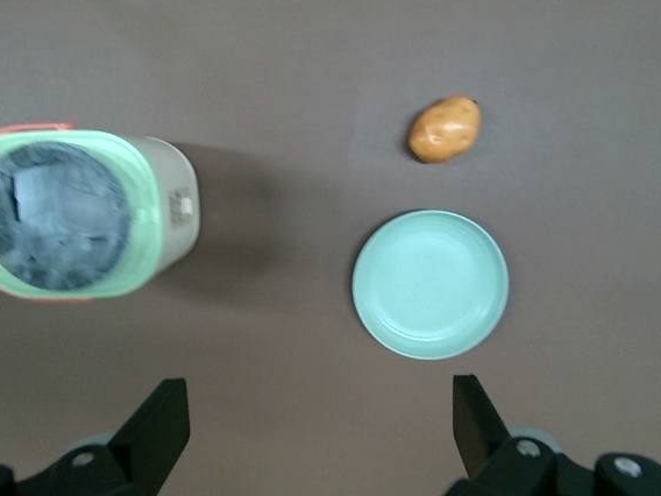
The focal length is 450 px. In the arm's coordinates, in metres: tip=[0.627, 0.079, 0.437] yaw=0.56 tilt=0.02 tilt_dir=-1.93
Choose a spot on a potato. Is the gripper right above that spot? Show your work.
Potato: at (445, 129)
Where the gripper would land: (353, 211)
Gap right in the image: about 0.110 m
Gap up in the image: about 0.100 m
Image right, in the arm's axes = (cos(yaw), sin(yaw)) = (cos(0.56), sin(0.56)) = (0.847, 0.531)
Image up, in the arm's axes = (-sin(yaw), cos(yaw)) = (-0.531, 0.847)
Move = gap right * image right + gap up * image up = 0.110 * (0.847, 0.531) + 0.100 * (-0.531, 0.847) = (0.040, 0.143) m
Target = tip + move = (0.627, 0.079) + (0.040, 0.143) = (0.667, 0.222) m
Length of the move = sqrt(0.040^2 + 0.143^2) = 0.148 m
Lined up (within 0.02 m)? 0.148 >= 0.02, so no
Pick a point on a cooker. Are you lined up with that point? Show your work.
Cooker: at (69, 217)
Where the gripper would land: (353, 211)
Gap right in the image: about -0.255 m
Gap up in the image: about 0.022 m
Image right, in the arm's axes = (cos(yaw), sin(yaw)) = (cos(0.56), sin(0.56)) = (0.847, 0.531)
Image up, in the arm's axes = (-sin(yaw), cos(yaw)) = (-0.531, 0.847)
Move = gap right * image right + gap up * image up = -0.255 * (0.847, 0.531) + 0.022 * (-0.531, 0.847) = (-0.228, -0.117) m
Target = tip + move = (0.627, 0.079) + (-0.228, -0.117) = (0.399, -0.038) m
Length of the move = sqrt((-0.228)^2 + (-0.117)^2) = 0.256 m
Lined up (within 0.02 m)? 0.256 >= 0.02, so no
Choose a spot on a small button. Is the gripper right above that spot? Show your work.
Small button: at (184, 208)
Where the gripper would land: (353, 211)
Gap right in the image: about -0.188 m
Gap up in the image: about 0.016 m
Image right, in the arm's axes = (cos(yaw), sin(yaw)) = (cos(0.56), sin(0.56)) = (0.847, 0.531)
Image up, in the arm's axes = (-sin(yaw), cos(yaw)) = (-0.531, 0.847)
Move = gap right * image right + gap up * image up = -0.188 * (0.847, 0.531) + 0.016 * (-0.531, 0.847) = (-0.168, -0.086) m
Target = tip + move = (0.627, 0.079) + (-0.168, -0.086) = (0.459, -0.007) m
Length of the move = sqrt((-0.168)^2 + (-0.086)^2) = 0.189 m
Lined up (within 0.02 m)? 0.189 >= 0.02, so no
